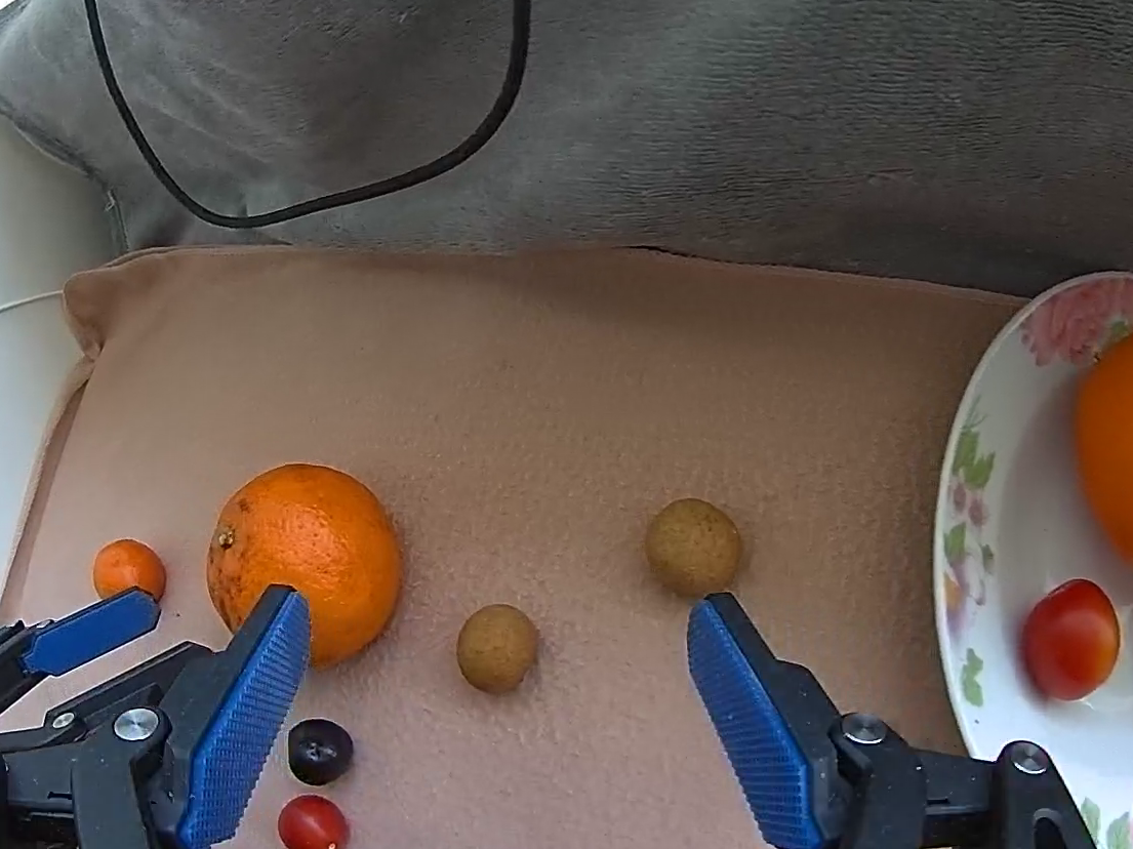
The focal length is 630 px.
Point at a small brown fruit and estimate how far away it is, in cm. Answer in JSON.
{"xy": [496, 644], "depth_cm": 17.8}
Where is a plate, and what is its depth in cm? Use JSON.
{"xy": [993, 712], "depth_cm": 11.2}
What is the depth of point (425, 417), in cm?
23.8
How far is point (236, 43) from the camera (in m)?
0.149
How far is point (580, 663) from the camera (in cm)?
18.5
